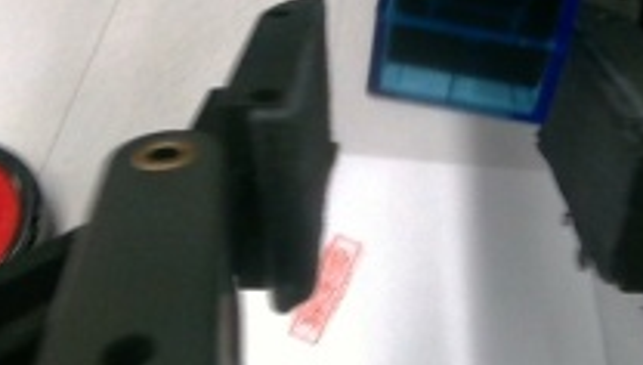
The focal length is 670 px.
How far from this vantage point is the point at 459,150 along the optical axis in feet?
0.790

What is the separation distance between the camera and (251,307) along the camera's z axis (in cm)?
20.6

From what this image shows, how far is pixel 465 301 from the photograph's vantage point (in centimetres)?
20.8

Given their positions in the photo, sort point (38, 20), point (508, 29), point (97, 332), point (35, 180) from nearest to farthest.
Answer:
point (97, 332) → point (508, 29) → point (35, 180) → point (38, 20)

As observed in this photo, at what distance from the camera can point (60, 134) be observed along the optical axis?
24.1cm

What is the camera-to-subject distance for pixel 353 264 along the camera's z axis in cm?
21.4

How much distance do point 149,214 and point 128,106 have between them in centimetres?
18.6

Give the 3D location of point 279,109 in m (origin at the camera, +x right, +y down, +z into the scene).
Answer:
(-0.005, -0.009, 0.081)

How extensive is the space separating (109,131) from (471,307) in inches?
5.37

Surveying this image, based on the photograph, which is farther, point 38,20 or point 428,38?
point 38,20

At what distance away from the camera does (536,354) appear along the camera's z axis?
0.199 meters

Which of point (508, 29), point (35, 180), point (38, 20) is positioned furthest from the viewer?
point (38, 20)

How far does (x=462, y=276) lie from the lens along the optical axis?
0.213 metres

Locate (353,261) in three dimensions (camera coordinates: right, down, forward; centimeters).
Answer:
(1.1, 2.4, 21.5)

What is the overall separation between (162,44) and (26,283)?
20.5cm

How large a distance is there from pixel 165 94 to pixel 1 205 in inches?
2.70

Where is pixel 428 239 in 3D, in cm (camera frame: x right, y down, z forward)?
(3.5, 1.8, 22.0)

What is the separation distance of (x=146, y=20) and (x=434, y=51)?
19.3cm

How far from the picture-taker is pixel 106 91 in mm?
252

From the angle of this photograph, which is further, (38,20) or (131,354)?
(38,20)

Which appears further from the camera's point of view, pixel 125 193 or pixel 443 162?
pixel 443 162

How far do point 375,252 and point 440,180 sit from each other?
0.037 meters

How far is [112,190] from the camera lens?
7.6 cm
